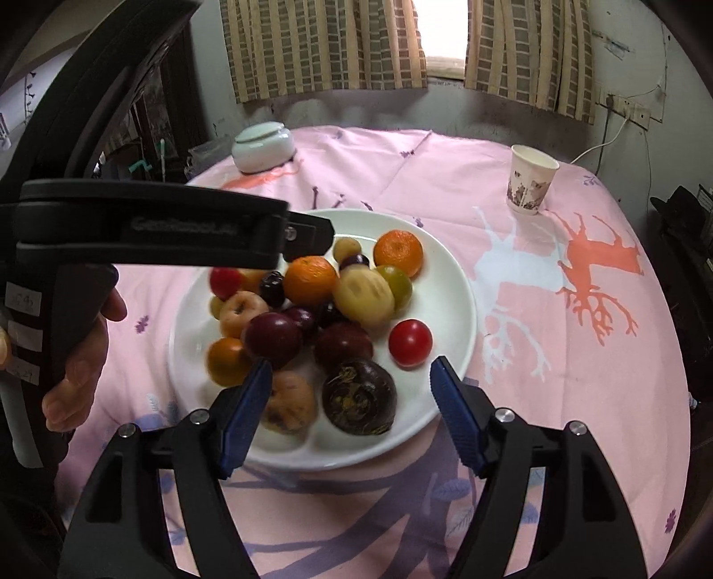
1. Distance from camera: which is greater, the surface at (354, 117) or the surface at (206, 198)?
Of the two, the surface at (354, 117) and the surface at (206, 198), the farther is the surface at (354, 117).
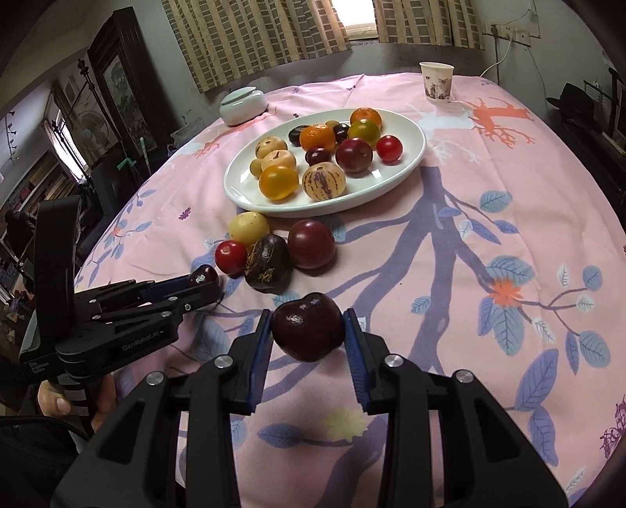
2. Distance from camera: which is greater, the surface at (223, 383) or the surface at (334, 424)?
Of the two, the surface at (223, 383) and the surface at (334, 424), the farther is the surface at (334, 424).
